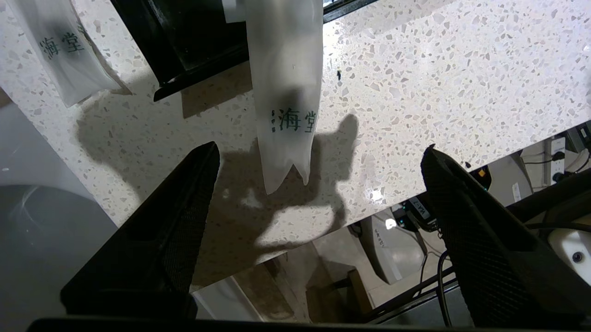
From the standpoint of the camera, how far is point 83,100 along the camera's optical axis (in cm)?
18.7

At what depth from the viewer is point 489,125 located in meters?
0.214

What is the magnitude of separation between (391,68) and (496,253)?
0.147 m

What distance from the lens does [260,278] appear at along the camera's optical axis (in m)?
0.582

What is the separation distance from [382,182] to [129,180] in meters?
0.182

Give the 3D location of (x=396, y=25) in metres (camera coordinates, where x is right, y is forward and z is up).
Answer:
(0.063, 0.185, 0.089)

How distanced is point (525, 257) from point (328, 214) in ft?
0.530

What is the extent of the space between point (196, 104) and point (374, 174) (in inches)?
5.26

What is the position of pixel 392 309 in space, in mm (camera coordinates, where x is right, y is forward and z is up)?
(106, 324, -154)

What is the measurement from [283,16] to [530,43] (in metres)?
0.176

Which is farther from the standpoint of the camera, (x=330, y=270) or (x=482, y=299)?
(x=330, y=270)

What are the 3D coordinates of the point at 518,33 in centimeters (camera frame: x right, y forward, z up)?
(14.4, 19.2, 8.8)

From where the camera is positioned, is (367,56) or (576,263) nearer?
(367,56)

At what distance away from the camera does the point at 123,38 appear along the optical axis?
0.177m

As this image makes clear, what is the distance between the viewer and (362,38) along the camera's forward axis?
0.186 metres

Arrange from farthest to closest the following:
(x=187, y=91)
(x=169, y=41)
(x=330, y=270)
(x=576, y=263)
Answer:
(x=330, y=270), (x=576, y=263), (x=187, y=91), (x=169, y=41)

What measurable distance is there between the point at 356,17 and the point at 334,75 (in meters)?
0.036

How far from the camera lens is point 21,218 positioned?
1.470 ft

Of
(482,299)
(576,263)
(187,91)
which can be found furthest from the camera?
(576,263)

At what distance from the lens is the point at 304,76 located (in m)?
0.127

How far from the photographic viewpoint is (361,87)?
197mm

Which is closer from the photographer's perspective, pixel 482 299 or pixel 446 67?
pixel 482 299

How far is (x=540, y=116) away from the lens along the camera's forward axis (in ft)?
0.703
